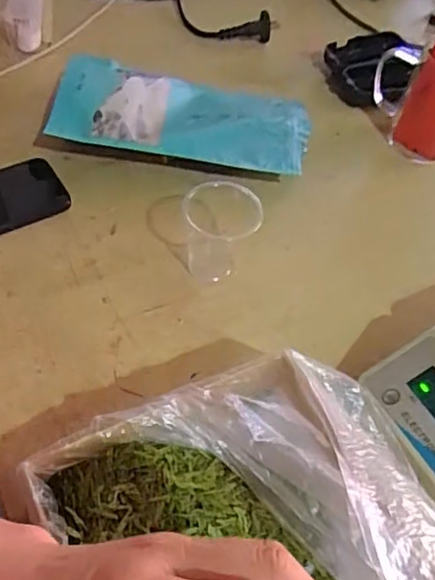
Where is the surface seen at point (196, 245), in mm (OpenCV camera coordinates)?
(-22, -39, 556)

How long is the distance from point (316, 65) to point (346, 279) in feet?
1.09

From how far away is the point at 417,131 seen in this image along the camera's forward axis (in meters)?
0.66

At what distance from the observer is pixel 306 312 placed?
530mm

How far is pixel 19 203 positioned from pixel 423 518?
0.45 m

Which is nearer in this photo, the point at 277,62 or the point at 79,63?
the point at 79,63

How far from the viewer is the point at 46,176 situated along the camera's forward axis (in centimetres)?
57.5

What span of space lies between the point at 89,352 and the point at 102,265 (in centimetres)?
9.9

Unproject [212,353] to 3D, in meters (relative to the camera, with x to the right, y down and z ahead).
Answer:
(-0.006, 0.057, 0.489)

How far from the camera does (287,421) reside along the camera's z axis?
0.36m

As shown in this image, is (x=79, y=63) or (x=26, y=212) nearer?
(x=26, y=212)

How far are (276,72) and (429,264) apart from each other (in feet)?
1.08

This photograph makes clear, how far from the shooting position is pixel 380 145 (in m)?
0.70

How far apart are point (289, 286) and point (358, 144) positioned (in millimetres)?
229

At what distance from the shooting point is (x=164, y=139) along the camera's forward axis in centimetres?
59.0

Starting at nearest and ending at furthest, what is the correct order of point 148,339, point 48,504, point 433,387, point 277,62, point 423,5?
point 48,504, point 433,387, point 148,339, point 277,62, point 423,5

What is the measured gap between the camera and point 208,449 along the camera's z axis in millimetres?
384

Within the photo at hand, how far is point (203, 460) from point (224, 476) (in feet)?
0.06

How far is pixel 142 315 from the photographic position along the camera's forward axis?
506 millimetres

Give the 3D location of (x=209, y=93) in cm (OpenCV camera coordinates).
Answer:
(-1.2, -21.7, 68.7)

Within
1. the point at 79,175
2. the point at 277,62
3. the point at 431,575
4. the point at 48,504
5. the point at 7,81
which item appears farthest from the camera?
the point at 277,62

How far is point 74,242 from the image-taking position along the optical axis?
1.804 feet

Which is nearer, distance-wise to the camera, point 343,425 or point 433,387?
point 343,425
